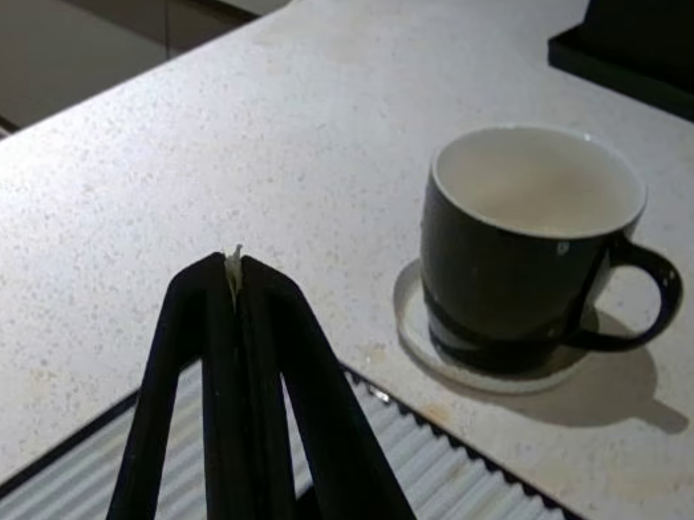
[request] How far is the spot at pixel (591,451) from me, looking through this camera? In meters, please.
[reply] About 0.425 m
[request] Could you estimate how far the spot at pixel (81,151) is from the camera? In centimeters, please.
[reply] About 58.1 cm
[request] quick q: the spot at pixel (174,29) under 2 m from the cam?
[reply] Yep
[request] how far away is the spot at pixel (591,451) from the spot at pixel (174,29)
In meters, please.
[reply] About 0.709 m
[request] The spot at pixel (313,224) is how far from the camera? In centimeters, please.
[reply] About 54.0 cm
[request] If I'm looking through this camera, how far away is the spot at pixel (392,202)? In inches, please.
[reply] About 22.3 in
